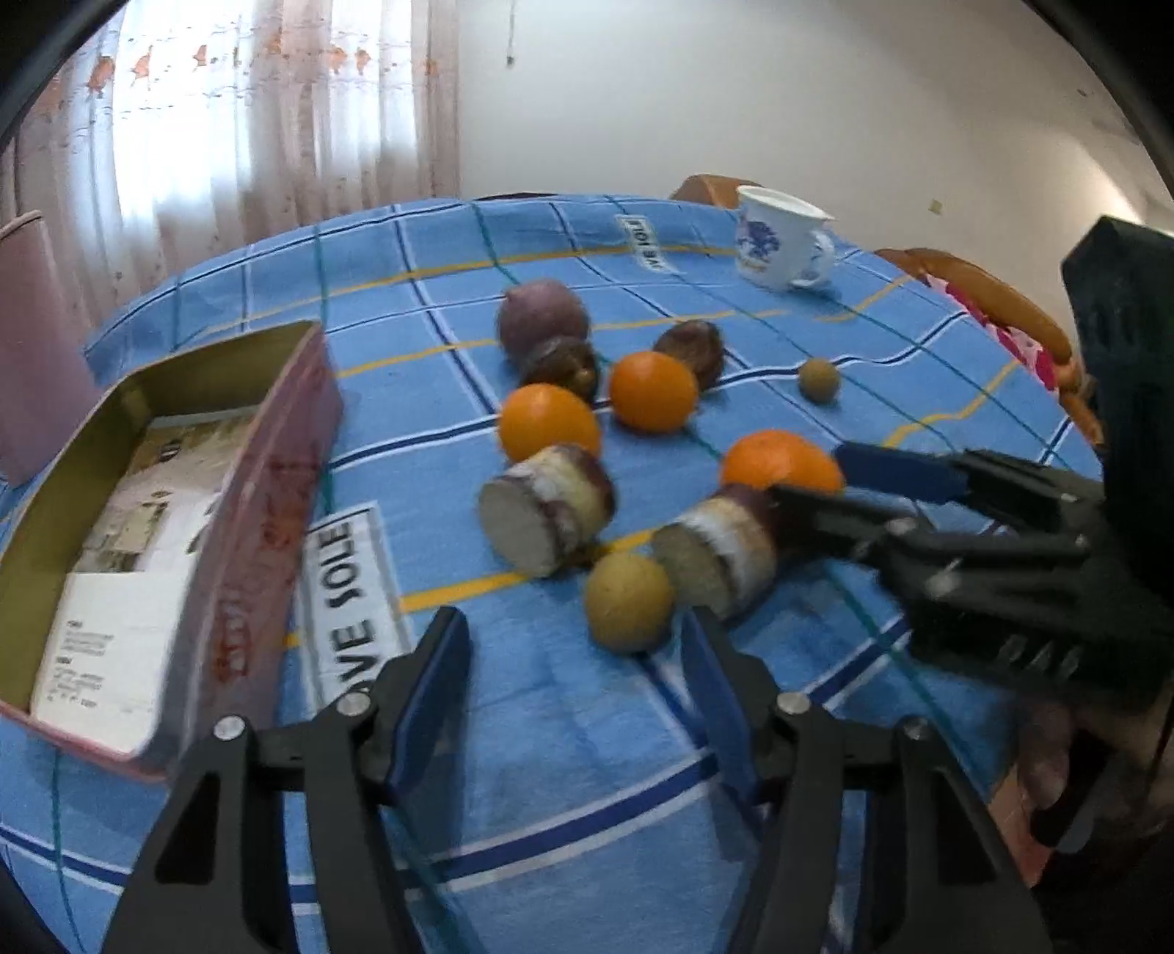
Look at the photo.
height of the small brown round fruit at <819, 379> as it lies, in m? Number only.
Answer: 0.018
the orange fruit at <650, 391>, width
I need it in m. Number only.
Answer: 0.039
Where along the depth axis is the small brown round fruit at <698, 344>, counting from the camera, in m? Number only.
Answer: 0.210
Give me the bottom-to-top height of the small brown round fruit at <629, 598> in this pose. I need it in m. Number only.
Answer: 0.022
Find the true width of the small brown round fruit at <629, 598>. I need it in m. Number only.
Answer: 0.024
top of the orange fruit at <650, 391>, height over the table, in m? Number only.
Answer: 0.028
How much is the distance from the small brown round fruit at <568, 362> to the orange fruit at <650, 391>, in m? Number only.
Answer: 0.036
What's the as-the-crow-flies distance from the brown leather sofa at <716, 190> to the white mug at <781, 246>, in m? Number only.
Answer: 1.129
